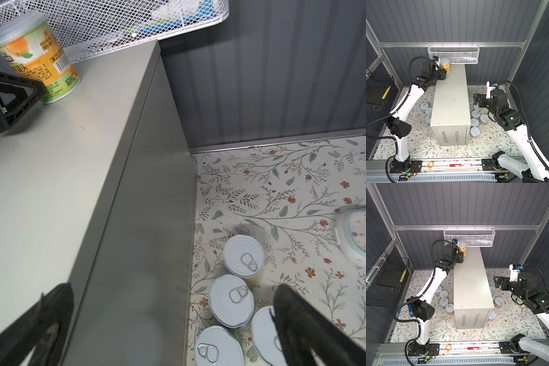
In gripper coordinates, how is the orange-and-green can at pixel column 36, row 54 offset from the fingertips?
Left: 6.9in, up: 4.1in, forward: 9.9in
